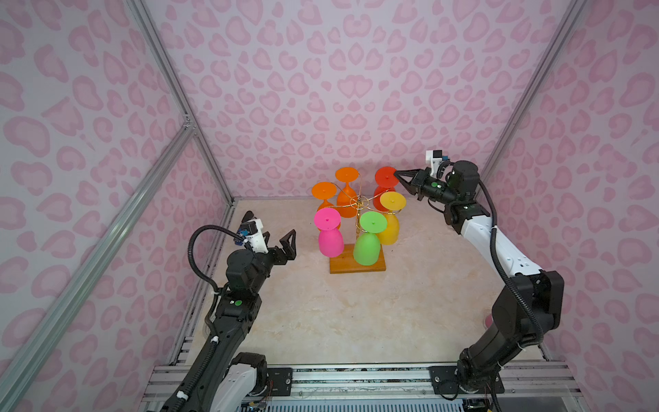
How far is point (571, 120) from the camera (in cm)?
75.8
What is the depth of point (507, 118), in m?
0.968
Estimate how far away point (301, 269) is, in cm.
99.5
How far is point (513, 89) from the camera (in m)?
0.886
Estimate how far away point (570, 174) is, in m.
0.766
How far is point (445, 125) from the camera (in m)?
0.991
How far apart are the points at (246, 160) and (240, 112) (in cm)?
22.0
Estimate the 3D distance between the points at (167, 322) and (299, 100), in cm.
87.7
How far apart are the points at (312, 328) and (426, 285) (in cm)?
44.1
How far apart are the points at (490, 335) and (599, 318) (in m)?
0.374
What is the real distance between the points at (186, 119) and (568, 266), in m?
1.340
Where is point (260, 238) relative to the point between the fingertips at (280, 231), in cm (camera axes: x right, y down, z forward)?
-2.9, 1.1, -10.6
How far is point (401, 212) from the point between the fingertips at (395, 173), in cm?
13.0
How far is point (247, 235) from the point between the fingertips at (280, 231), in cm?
14.1
